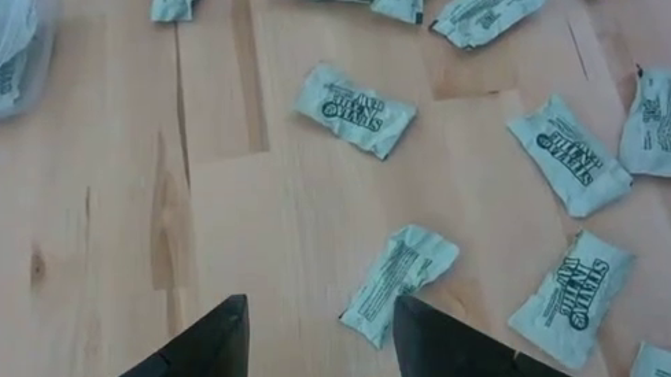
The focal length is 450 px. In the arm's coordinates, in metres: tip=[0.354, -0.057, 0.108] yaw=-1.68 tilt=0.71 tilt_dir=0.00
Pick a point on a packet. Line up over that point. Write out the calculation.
Packet: pixel (368, 118)
Where the gripper would land: (325, 354)
Gap right in the image ≈ 0.026 m
Gap up in the image ≈ 0.115 m
Image right, in the arm's axes = (cos(yaw), sin(yaw)) = (cos(-1.68), sin(-1.68)) = (-0.109, -0.994)
Image up, in the arm's axes = (-sin(yaw), cos(yaw)) = (0.994, -0.109)
Move = gap right * image right + gap up * image up = 0.026 * (-0.109, -0.994) + 0.115 * (0.994, -0.109) = (0.111, -0.038) m
New position = tip + move = (0.354, -0.057) + (0.111, -0.038) = (0.465, -0.095) m
Distance to move = sqrt(0.111^2 + (-0.038)^2) = 0.117 m
Lined up already (within 0.02 m)? 0.117 >= 0.02, so no
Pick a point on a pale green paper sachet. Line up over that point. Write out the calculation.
Pale green paper sachet: pixel (557, 320)
Where the gripper would land: (325, 354)
Gap right in the image ≈ 0.102 m
Gap up in the image ≈ 0.013 m
Image right, in the arm's axes = (cos(yaw), sin(yaw)) = (cos(-1.68), sin(-1.68)) = (-0.109, -0.994)
Image up, in the arm's axes = (-sin(yaw), cos(yaw)) = (0.994, -0.109)
Move = gap right * image right + gap up * image up = 0.102 * (-0.109, -0.994) + 0.013 * (0.994, -0.109) = (0.002, -0.103) m
New position = tip + move = (0.354, -0.057) + (0.002, -0.103) = (0.356, -0.160) m
Distance to move = sqrt(0.002^2 + (-0.103)^2) = 0.103 m
Lined up already (within 0.02 m)? 0.103 >= 0.02, so no
